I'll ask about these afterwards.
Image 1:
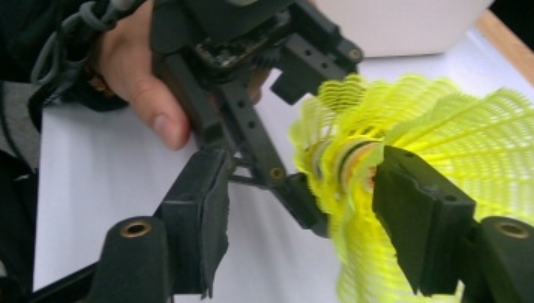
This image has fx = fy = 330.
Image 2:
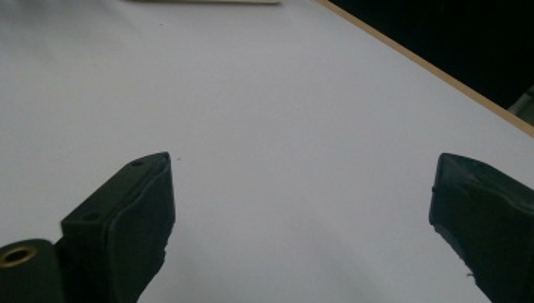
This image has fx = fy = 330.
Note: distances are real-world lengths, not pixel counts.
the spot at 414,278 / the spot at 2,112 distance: 251mm.
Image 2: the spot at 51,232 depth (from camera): 146mm.
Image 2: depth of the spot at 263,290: 152mm.
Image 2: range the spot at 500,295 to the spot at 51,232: 165mm.
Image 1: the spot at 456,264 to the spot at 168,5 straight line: 142mm.
